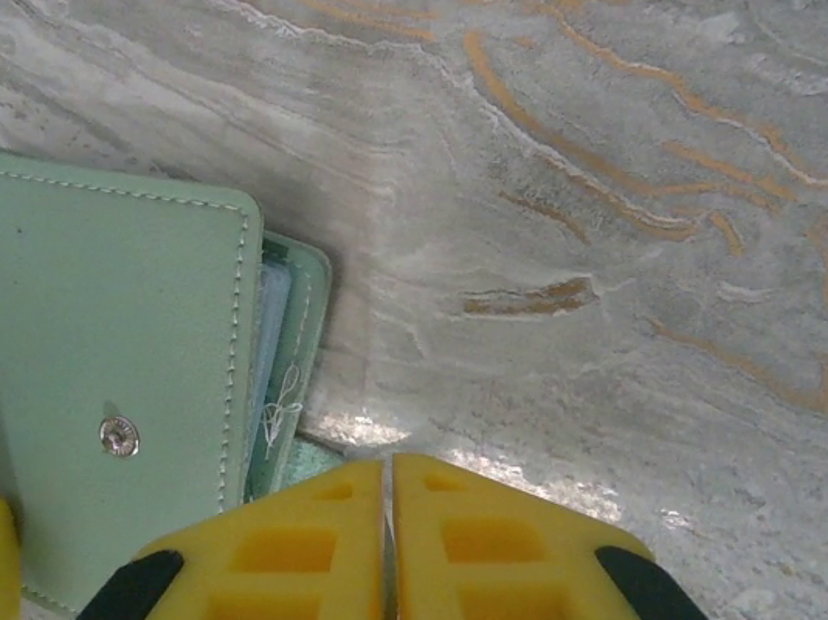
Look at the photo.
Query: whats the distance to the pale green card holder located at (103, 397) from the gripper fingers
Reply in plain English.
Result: Something like 2.3 inches.
